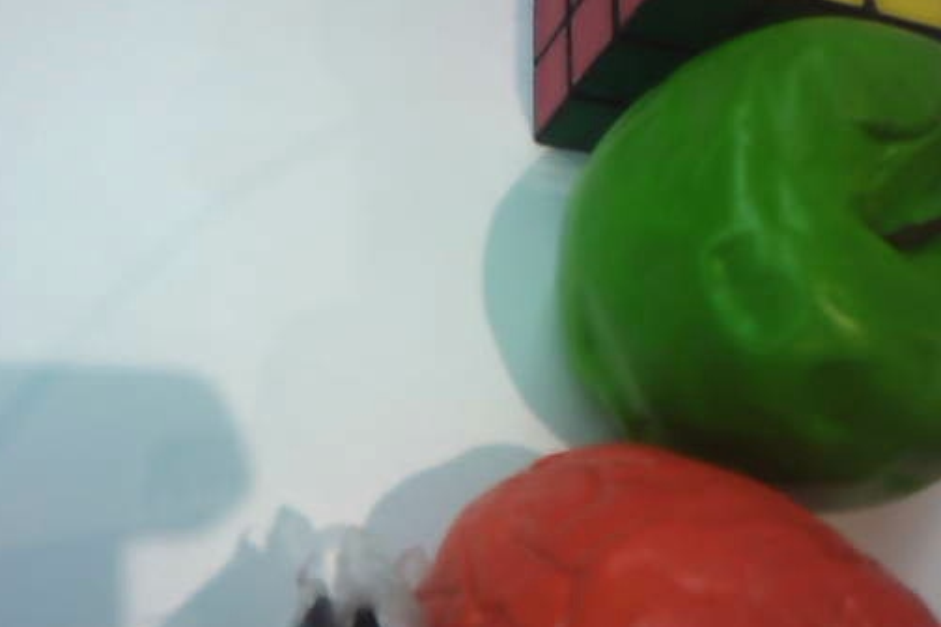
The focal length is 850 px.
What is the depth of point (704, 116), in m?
0.123
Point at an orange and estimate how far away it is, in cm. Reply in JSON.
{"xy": [688, 601], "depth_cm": 9.0}
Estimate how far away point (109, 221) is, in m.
0.155
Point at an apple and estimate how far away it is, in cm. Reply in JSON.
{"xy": [788, 249], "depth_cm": 11.2}
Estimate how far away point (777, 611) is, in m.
0.089
